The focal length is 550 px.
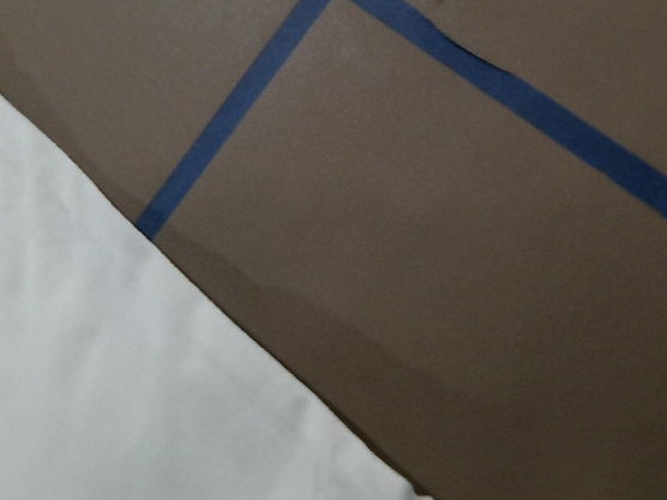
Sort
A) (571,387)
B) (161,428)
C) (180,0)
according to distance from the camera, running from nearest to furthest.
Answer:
(571,387)
(161,428)
(180,0)

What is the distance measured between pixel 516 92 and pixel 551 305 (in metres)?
0.068

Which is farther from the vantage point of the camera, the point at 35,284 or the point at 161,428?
the point at 35,284

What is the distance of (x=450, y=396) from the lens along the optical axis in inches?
6.90

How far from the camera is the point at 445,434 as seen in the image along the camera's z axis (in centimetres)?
17.4

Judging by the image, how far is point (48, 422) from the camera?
20.5cm

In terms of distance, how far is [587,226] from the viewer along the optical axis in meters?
0.168

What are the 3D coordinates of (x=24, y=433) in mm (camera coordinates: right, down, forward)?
(-116, 69, 209)

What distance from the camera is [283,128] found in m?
0.197

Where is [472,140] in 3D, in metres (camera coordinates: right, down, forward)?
(0.045, -0.035, 0.179)

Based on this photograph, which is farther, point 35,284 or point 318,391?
point 35,284

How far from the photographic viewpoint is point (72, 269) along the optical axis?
208 millimetres

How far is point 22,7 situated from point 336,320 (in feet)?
0.626

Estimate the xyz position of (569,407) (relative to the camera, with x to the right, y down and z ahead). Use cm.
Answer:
(7.0, 4.7, 16.6)

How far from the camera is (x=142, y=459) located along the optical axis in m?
0.193

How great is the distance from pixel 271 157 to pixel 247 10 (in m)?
0.057

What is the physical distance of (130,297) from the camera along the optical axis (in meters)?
0.198

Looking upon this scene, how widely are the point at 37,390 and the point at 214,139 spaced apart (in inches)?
4.52

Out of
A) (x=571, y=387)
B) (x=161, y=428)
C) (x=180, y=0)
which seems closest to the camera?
(x=571, y=387)

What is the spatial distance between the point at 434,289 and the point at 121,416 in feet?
0.385

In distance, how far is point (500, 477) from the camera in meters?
0.169

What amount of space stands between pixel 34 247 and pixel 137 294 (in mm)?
52

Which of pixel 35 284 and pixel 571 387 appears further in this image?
pixel 35 284
